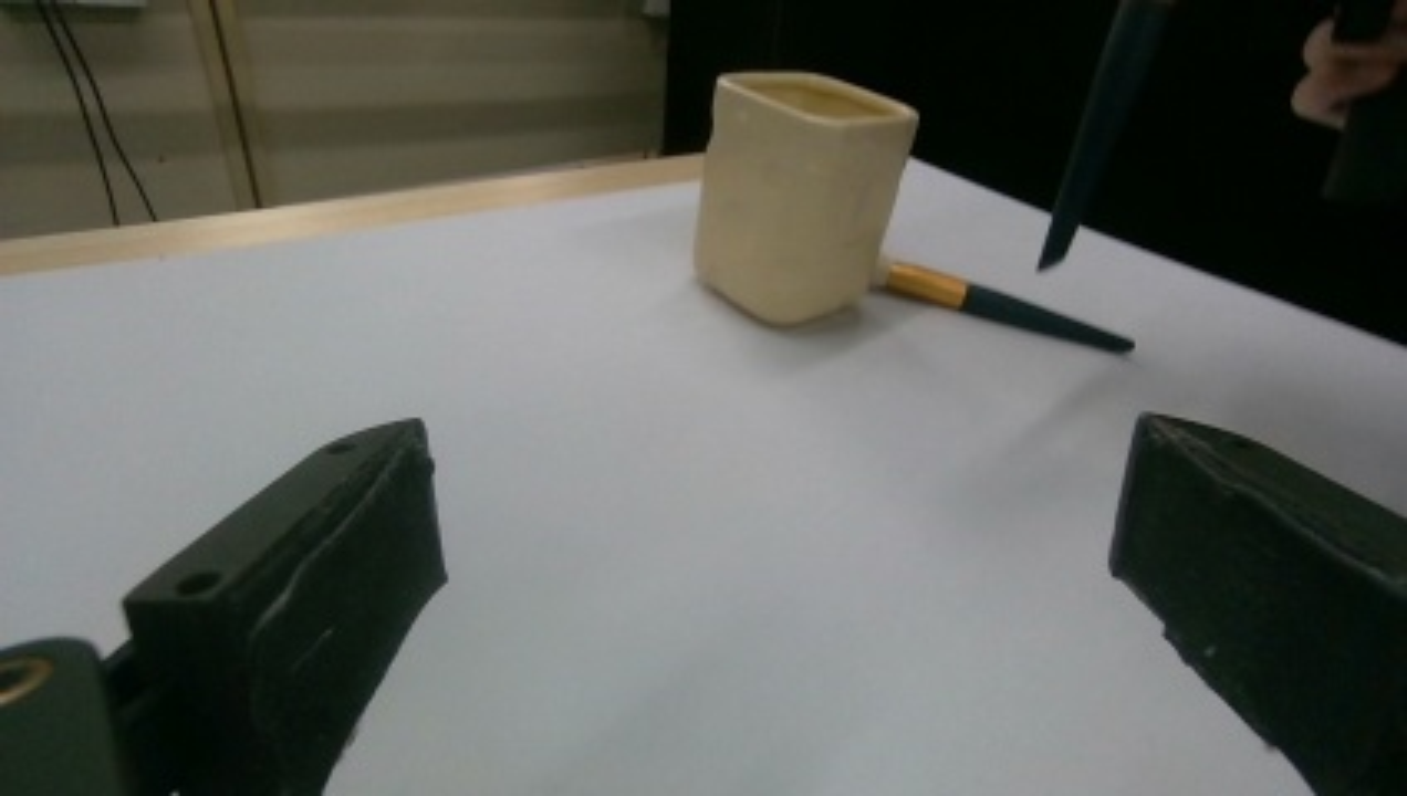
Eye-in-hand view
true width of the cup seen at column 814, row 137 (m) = 0.09
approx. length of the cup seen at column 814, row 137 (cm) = 14
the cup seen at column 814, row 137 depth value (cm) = 32
